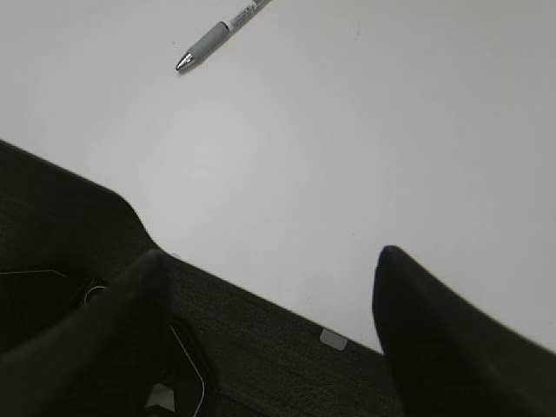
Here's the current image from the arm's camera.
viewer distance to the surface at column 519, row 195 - 328 millimeters
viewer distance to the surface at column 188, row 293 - 973 millimeters
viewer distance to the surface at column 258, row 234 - 306 millimeters
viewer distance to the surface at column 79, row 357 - 71 millimeters
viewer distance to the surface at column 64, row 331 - 79 millimeters
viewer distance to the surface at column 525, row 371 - 65 millimeters
